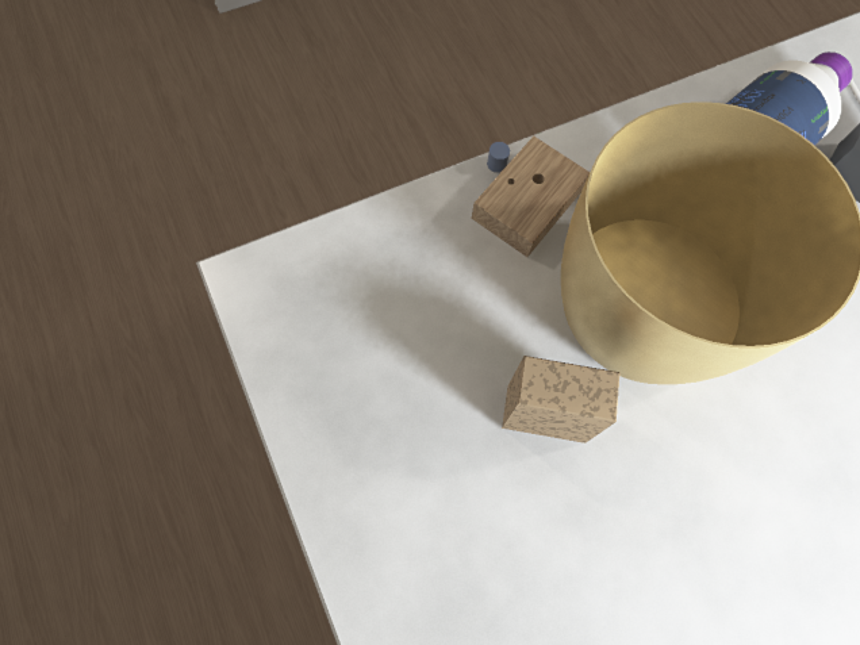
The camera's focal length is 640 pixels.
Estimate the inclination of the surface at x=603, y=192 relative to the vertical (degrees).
7
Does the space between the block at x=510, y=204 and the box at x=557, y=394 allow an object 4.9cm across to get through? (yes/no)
yes
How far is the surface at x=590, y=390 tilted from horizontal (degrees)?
0
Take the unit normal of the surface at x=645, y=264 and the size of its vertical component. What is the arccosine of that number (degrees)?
0
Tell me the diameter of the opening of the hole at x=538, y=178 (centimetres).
0.8
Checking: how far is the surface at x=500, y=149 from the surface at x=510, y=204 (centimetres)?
4.6
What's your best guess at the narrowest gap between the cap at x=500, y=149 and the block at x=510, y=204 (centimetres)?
0.5
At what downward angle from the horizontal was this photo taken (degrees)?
69
